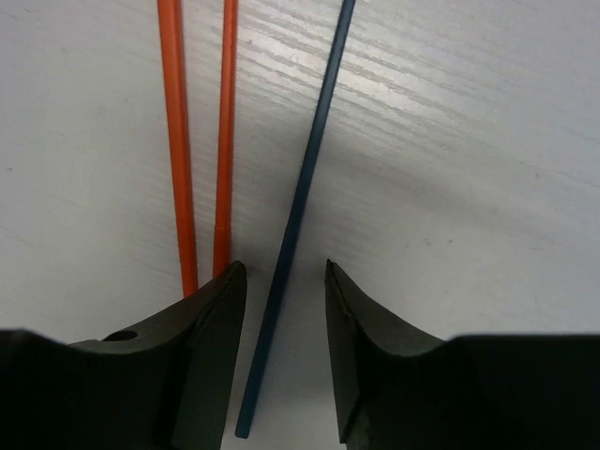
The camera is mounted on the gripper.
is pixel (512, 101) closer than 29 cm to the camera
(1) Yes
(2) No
(1)
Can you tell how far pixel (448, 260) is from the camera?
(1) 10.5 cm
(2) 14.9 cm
(2)
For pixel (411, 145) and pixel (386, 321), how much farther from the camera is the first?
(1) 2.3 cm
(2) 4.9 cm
(2)
